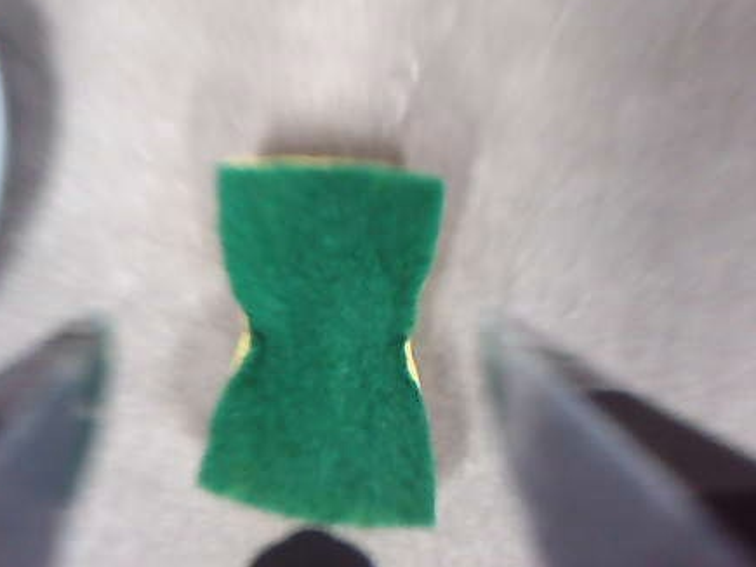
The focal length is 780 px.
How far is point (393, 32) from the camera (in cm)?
26.0
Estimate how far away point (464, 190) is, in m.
0.252
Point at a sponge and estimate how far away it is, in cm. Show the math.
Location: (329, 338)
Edges: (315, 523), (332, 159)
Apparent size = √((332 - 315)² + (523 - 159)²) = 364 px
Actual size ≈ 10.0 cm
Distance from the camera = focal length × actual size / apparent size = 780 × 10.0 / 364 = 21.4 cm
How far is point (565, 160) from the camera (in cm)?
24.9
